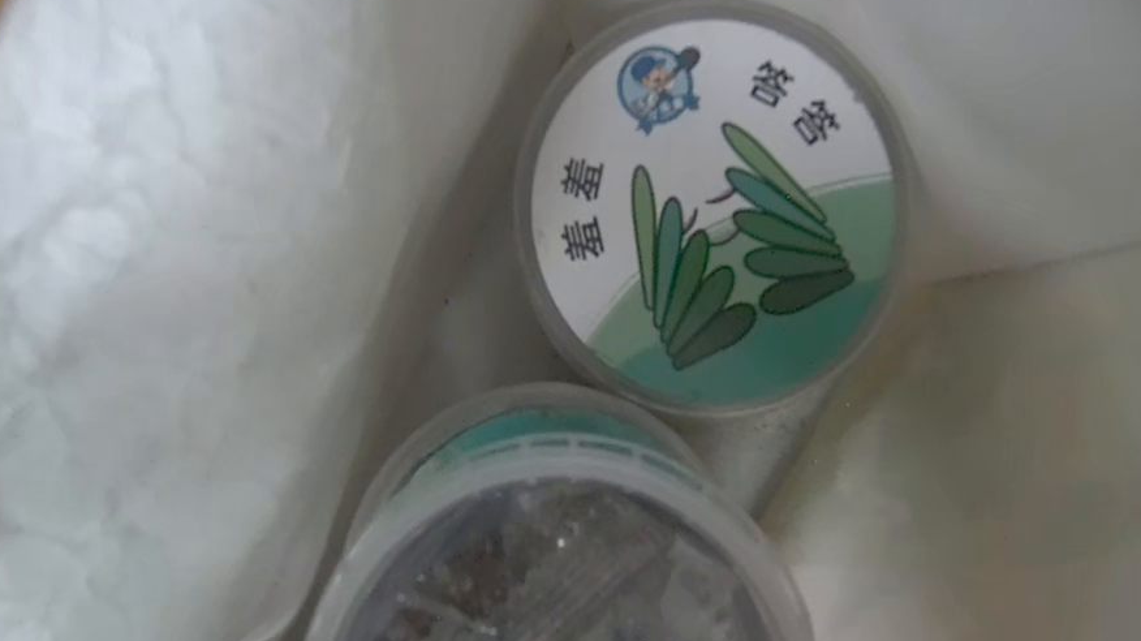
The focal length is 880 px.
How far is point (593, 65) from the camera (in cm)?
17.9
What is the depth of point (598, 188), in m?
0.179
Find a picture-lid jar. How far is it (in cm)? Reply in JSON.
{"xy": [709, 202], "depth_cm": 17.8}
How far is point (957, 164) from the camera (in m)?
0.175
